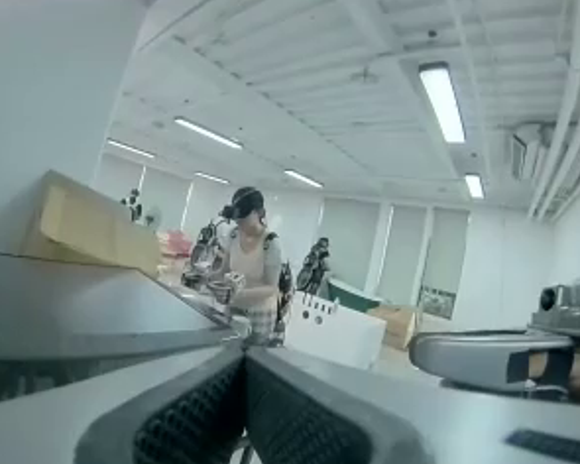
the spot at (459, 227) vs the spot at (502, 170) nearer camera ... spot at (502, 170)
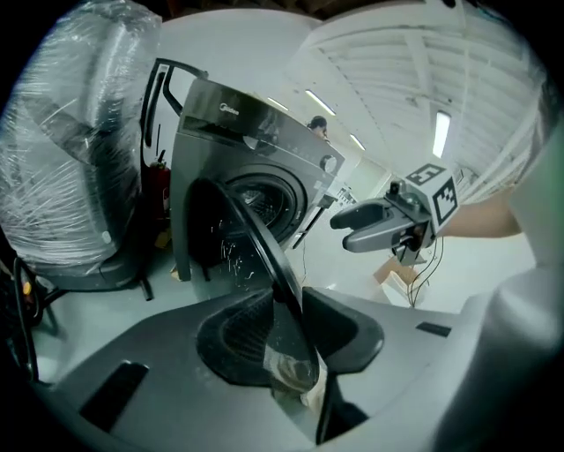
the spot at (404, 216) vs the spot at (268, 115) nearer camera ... spot at (404, 216)
